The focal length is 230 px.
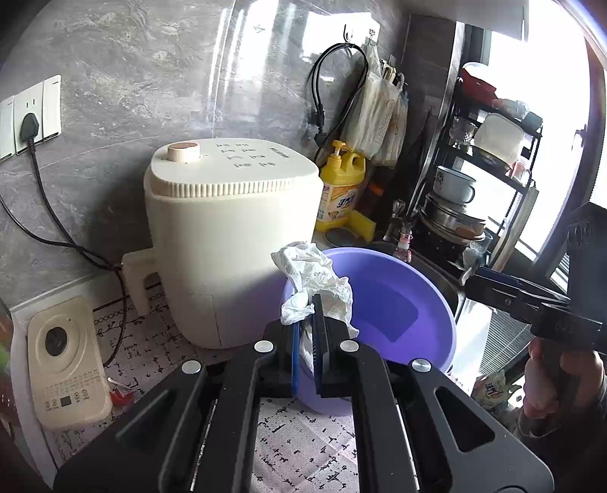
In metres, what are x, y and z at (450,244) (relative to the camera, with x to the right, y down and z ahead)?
(0.427, 0.002, 0.581)

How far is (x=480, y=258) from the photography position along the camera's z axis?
604mm

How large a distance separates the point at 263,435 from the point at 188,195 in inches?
11.41

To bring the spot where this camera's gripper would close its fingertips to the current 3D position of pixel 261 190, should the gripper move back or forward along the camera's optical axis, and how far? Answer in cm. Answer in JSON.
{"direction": "forward", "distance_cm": 6.6}

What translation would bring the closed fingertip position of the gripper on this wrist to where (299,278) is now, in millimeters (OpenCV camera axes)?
(-2, -14, 5)

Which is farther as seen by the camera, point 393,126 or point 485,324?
point 393,126

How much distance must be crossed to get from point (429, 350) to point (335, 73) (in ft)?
1.87

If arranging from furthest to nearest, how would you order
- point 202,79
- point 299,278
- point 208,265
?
point 202,79, point 208,265, point 299,278

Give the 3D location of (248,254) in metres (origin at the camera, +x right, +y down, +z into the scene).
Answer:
(-0.053, 0.011, 0.225)

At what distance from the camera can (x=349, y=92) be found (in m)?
0.50

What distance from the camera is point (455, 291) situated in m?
0.53

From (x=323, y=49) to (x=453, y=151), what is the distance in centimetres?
44.5

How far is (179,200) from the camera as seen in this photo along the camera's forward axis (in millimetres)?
169

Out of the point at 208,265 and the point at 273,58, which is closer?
the point at 208,265

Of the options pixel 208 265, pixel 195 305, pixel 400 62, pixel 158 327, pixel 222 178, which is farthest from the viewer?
pixel 400 62

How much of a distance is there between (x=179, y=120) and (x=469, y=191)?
28.74 inches

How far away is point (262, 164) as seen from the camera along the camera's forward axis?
236 millimetres

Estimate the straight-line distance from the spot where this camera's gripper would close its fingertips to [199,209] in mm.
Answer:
114

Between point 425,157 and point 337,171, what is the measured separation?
12.92 inches

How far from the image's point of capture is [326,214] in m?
0.59

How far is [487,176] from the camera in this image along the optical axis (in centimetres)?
61.2

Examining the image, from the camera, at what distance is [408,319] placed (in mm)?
290

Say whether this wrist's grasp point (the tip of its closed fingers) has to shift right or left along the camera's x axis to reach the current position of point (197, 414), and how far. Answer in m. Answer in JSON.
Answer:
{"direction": "left", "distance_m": 0.032}

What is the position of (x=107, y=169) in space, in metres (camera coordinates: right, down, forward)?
(-0.292, -0.111, 0.245)

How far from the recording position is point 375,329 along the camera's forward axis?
338mm

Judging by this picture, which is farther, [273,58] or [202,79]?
[273,58]

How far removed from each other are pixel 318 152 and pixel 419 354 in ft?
1.51
